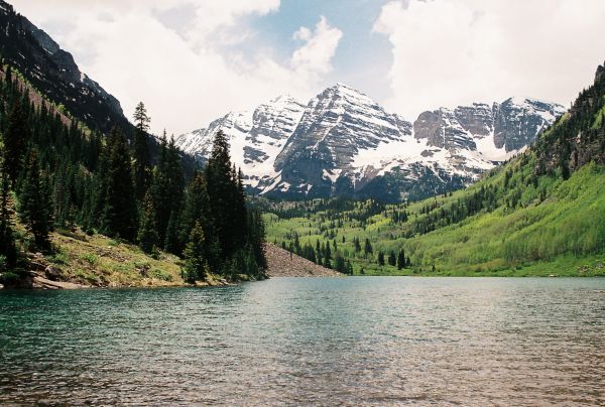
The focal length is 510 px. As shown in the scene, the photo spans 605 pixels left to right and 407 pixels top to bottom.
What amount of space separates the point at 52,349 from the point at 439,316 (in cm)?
4748

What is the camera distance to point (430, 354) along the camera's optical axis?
40.6 meters

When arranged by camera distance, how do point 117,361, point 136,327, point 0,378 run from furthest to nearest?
1. point 136,327
2. point 117,361
3. point 0,378

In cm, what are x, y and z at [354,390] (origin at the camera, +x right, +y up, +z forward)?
(295, -1062, 2908)

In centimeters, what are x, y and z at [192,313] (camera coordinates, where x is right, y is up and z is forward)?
(-1362, -1362, 6316)

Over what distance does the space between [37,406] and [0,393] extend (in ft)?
12.3

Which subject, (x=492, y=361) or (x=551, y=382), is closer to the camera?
(x=551, y=382)

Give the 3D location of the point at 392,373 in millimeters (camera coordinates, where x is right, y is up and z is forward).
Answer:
(5933, -11169, 33656)

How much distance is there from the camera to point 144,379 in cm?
3117

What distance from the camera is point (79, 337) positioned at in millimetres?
43875

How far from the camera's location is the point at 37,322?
49906 millimetres

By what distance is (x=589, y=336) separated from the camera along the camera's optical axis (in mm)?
49188

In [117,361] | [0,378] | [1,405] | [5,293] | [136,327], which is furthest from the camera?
[5,293]

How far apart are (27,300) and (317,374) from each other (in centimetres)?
4873

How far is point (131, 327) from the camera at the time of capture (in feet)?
165

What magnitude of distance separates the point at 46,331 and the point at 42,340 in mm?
3922

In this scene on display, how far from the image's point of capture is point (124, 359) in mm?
36656

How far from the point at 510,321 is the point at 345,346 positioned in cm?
2805

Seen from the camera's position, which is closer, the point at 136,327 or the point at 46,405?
the point at 46,405

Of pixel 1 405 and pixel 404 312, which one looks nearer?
pixel 1 405

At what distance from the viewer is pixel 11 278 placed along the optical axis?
252ft

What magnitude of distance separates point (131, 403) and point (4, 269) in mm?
62544

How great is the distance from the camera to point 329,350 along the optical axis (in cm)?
4191
